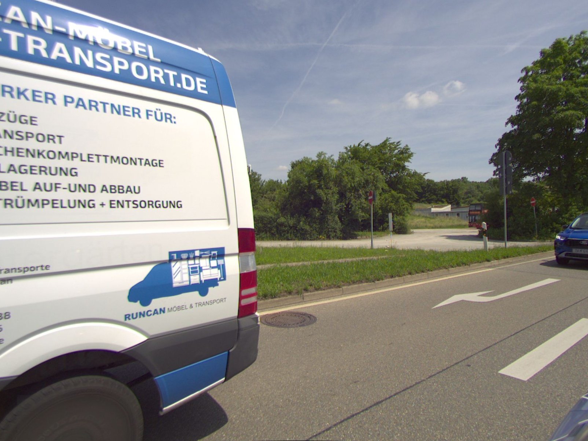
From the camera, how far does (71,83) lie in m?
1.95

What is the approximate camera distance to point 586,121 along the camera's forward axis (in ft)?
76.6

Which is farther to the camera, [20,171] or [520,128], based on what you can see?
[520,128]

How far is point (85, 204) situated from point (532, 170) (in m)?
33.0

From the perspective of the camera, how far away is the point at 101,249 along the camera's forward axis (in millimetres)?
1919

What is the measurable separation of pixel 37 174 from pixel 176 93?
905 mm

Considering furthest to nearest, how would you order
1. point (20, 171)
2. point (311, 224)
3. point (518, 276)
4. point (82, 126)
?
point (311, 224) > point (518, 276) > point (82, 126) > point (20, 171)

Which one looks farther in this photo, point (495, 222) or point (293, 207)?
point (495, 222)

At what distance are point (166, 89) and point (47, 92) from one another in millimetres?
622

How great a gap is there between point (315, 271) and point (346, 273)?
26.6 inches

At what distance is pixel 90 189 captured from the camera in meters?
1.93

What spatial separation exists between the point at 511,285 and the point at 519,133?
2268 centimetres

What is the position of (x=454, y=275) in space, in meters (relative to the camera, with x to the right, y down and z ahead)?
(4.08, 1.35, 9.21)

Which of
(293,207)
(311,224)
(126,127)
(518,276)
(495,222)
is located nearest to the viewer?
(126,127)

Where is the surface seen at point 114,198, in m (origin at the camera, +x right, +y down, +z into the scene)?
(-0.98, -0.12, 2.00)

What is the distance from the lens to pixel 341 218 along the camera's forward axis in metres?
26.0

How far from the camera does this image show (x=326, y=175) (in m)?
25.4

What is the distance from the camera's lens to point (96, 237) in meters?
1.92

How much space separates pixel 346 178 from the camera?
82.2 feet

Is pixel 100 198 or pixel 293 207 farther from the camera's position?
pixel 293 207

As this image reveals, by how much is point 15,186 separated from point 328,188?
79.9ft

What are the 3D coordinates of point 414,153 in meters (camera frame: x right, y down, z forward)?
(12.57, -6.77, 37.72)

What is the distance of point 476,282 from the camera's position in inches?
324
